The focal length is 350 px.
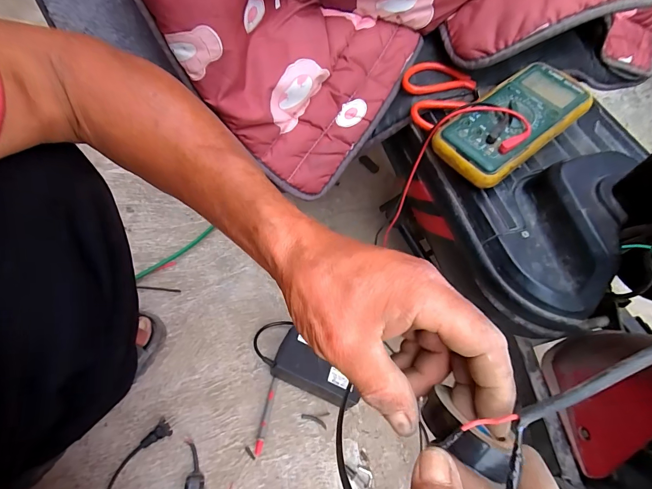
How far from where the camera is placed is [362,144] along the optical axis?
1.661 feet

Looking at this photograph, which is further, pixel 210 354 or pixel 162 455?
pixel 210 354

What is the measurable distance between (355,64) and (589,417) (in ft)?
1.644

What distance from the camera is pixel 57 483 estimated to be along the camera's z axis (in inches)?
18.85

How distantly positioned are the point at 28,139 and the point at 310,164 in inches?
12.90

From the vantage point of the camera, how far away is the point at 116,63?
24.9 centimetres

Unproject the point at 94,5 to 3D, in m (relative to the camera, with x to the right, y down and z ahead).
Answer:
(-0.236, -0.242, 0.351)

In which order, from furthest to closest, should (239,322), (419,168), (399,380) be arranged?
(239,322)
(419,168)
(399,380)

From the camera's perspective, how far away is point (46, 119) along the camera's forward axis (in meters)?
0.231

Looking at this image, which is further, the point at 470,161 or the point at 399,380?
the point at 470,161

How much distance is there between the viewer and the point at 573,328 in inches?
14.25

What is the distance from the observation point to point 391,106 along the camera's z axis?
486mm

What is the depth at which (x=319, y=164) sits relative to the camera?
502mm

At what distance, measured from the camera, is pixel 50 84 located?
0.761 feet

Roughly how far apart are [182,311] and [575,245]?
0.587 metres

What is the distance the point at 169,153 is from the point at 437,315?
199mm

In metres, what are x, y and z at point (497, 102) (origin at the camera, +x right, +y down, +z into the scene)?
(0.201, -0.166, 0.412)

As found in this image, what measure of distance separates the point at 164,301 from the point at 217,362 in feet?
0.492

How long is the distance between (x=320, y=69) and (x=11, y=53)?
1.027 ft

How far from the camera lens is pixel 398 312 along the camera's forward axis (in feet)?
0.581

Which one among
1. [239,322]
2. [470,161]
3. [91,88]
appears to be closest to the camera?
[91,88]

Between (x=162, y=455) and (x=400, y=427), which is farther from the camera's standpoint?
(x=162, y=455)

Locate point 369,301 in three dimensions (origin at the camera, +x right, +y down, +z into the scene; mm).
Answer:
(22, 29, 178)
